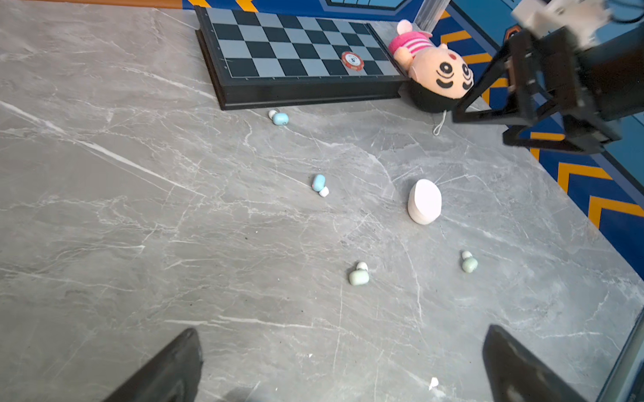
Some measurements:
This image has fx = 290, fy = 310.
Prompt: how far away is the mint green earbuds at x=358, y=276 from the camera in this shot
[inches]
Response: About 12.2 inches.

Prompt: How far would I have to move to get from the pale blue earbuds at x=318, y=184 to the mint green earbuds at x=358, y=276 in a straight line? [inches]
Response: About 4.4 inches.

Prompt: At what distance from the camera does the chessboard at x=298, y=50 appear? [inches]
Response: About 16.9 inches.

Prompt: If I'm looking through this camera, how far away is the pale blue earbuds at x=318, y=184? [inches]
Response: About 13.9 inches.

Prompt: Out of pixel x=552, y=95 and pixel x=294, y=290, which one is the farther away?
Response: Pixel x=294, y=290.

Prompt: Camera distance of pixel x=581, y=370? [inches]
Response: About 13.6 inches.

Prompt: Which is the closer of the two, pixel x=548, y=393 or pixel x=236, y=69?
Response: Pixel x=548, y=393.

